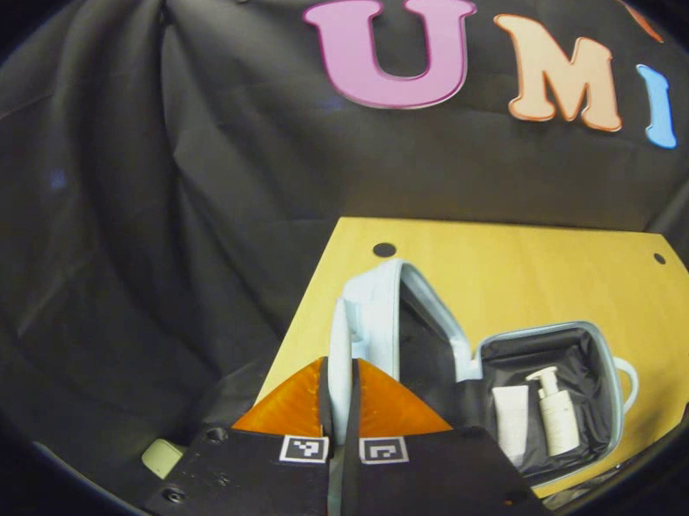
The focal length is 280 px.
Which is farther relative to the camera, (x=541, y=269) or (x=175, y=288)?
(x=175, y=288)

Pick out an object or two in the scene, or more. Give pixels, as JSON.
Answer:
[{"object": "white pump bottle", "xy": [556, 412]}, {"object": "white tube", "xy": [509, 423]}, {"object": "pale green box", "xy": [163, 456]}]

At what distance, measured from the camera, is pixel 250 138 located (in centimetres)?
57.1

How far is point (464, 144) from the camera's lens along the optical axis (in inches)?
19.75

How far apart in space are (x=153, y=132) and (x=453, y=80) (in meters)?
0.66

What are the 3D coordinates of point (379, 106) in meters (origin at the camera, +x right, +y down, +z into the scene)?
(0.070, -0.340, 0.473)

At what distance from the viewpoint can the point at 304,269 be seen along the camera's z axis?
87.3 centimetres

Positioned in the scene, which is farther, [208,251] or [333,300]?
[208,251]

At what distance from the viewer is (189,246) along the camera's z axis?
0.66m

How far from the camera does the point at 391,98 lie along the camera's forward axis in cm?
45.4

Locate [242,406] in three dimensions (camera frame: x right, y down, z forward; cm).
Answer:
(-38.3, 63.8, 86.3)

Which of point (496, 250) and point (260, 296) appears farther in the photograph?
point (260, 296)

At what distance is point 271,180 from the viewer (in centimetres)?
65.6

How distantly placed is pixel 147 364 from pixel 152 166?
560 mm

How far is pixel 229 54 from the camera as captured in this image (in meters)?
0.41

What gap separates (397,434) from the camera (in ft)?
0.24

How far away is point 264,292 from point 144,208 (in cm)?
50.9

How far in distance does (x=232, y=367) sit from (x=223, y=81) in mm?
969
